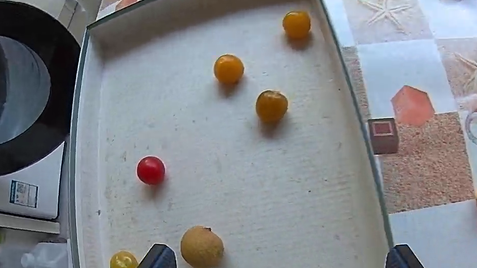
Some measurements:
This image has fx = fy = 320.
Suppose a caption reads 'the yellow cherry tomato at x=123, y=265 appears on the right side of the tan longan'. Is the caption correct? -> No
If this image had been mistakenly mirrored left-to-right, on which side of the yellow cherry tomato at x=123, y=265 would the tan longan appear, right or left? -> Left
